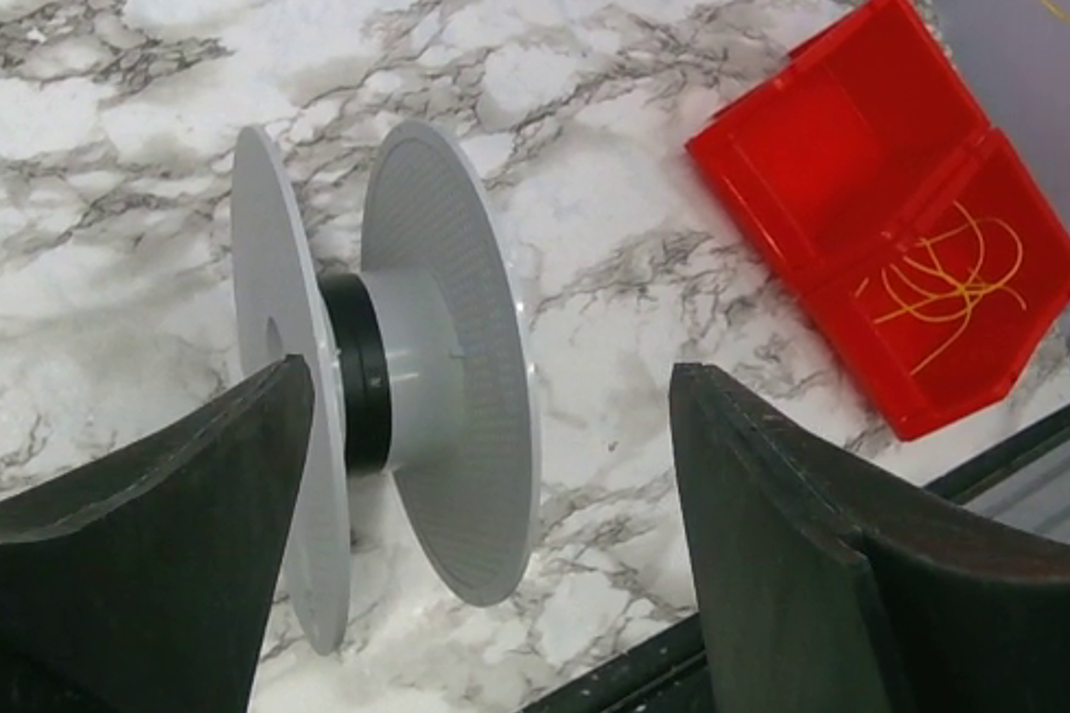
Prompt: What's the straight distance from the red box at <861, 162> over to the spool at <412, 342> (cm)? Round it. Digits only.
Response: 43

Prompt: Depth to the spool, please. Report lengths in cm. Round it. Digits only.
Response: 32

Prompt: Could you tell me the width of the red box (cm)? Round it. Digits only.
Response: 24

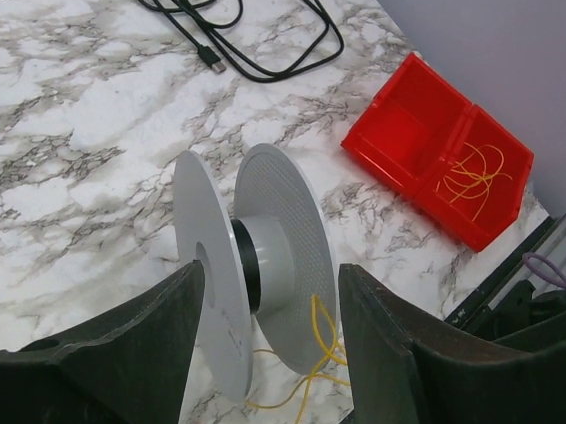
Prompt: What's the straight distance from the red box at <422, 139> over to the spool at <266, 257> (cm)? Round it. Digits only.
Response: 45

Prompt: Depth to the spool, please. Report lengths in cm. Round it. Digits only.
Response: 27

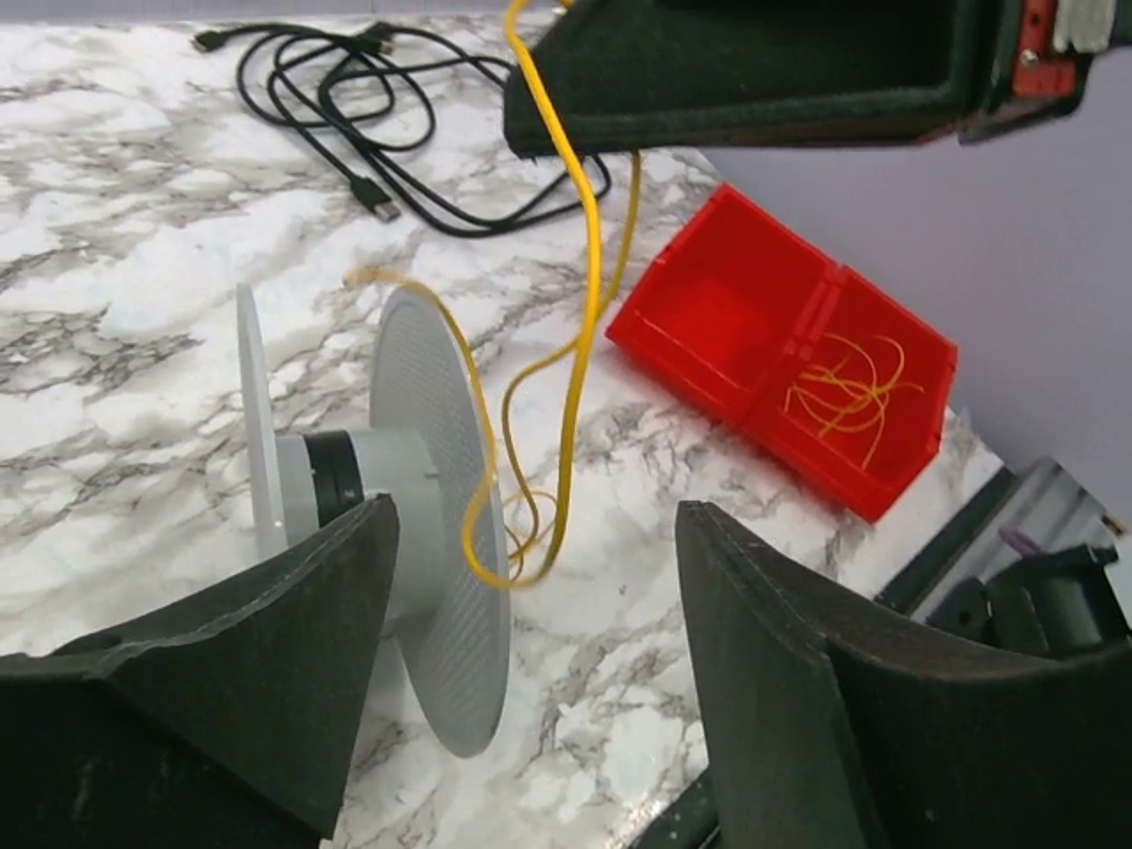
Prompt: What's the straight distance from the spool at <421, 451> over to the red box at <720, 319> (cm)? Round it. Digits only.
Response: 40

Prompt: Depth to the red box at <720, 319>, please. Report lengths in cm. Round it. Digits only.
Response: 61

